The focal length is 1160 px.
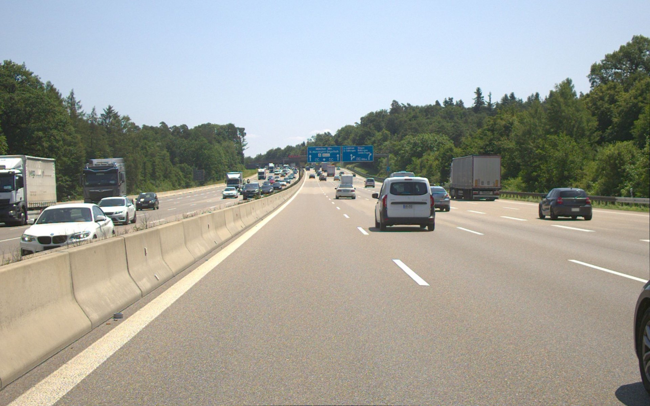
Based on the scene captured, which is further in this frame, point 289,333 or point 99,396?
point 289,333

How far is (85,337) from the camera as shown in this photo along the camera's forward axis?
441 inches

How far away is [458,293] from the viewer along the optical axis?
1642cm

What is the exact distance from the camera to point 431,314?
13682 millimetres

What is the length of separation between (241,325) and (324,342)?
156 centimetres

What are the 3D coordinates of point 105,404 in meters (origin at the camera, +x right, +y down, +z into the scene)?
(-1.52, 1.42, 8.09)

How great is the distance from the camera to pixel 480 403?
8.18 meters

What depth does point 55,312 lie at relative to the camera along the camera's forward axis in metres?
10.7

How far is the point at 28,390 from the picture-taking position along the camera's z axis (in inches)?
338

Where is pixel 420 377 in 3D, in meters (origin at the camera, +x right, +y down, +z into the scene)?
(0.77, 1.40, 9.14)

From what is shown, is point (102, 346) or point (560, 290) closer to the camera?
point (102, 346)

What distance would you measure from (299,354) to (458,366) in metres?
1.54

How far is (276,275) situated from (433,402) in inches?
439

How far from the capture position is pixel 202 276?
744 inches

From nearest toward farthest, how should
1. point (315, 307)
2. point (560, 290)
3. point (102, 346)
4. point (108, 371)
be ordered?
point (108, 371), point (102, 346), point (315, 307), point (560, 290)

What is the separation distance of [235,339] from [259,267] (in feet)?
31.1

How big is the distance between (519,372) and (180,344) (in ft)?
10.8

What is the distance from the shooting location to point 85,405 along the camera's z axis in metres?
7.94

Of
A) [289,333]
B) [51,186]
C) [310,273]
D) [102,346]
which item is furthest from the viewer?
[51,186]

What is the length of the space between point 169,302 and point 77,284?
10.2ft

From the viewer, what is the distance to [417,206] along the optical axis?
120 feet

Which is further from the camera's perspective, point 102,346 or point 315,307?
point 315,307

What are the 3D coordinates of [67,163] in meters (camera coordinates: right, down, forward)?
(-16.67, -2.26, 75.81)
